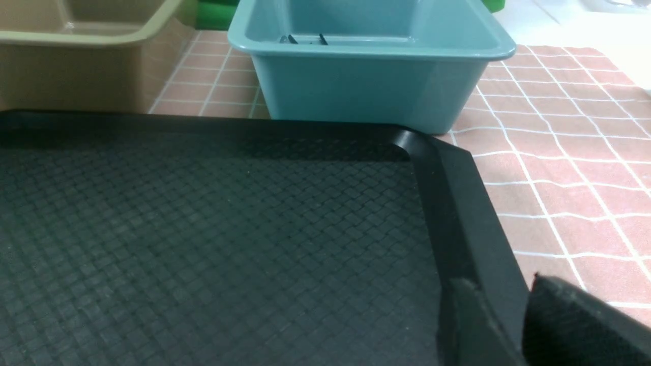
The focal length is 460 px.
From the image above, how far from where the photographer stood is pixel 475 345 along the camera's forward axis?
8.4 centimetres

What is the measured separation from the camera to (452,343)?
8.7cm

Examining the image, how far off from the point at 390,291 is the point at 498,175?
0.167 meters

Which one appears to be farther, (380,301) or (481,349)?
(380,301)

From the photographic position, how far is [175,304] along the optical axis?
10.50 inches

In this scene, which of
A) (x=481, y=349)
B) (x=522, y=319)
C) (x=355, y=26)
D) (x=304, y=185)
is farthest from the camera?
(x=355, y=26)

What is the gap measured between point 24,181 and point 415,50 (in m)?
0.310

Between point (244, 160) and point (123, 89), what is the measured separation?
12.6 cm

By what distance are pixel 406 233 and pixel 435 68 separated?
138mm

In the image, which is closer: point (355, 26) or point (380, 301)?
point (380, 301)

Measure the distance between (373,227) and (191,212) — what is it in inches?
5.03

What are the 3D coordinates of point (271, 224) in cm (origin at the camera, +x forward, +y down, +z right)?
(31.9, 2.3, -4.4)

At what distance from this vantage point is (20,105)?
1.347 feet

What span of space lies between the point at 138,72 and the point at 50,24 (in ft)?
0.849

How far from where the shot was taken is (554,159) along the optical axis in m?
0.407

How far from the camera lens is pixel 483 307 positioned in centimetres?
9.4

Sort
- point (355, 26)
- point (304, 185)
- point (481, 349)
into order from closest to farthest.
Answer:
1. point (481, 349)
2. point (304, 185)
3. point (355, 26)

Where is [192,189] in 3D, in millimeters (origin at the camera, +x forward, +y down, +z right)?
(345, -2, -106)

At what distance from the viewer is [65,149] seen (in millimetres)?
378

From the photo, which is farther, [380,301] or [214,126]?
[214,126]

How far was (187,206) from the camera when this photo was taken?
1.084 ft

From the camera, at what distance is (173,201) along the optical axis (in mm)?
334

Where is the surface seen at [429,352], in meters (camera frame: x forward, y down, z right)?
(0.250, 0.087, 0.051)
